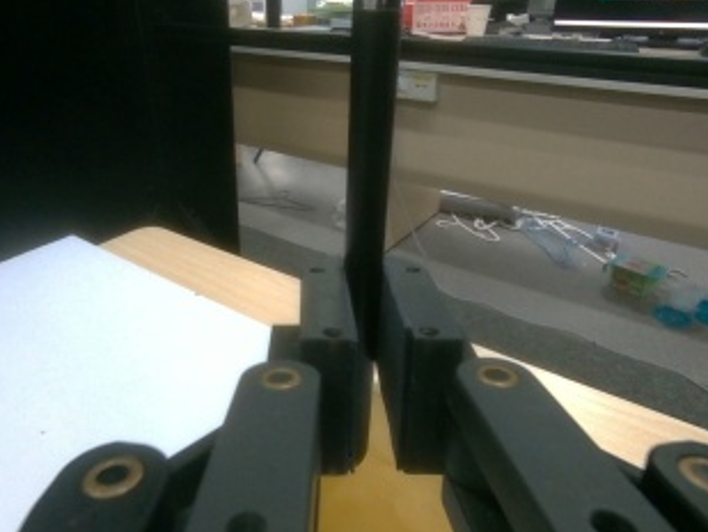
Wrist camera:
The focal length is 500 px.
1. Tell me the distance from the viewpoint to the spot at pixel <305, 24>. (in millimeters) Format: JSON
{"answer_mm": 1584}
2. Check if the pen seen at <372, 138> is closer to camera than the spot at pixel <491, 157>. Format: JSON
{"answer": true}
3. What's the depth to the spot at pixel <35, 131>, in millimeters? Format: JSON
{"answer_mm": 884}
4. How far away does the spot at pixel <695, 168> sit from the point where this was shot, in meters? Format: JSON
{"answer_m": 1.209}
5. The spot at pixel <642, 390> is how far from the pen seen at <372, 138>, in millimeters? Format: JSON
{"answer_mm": 1450}
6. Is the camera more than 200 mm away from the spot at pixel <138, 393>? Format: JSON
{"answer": true}
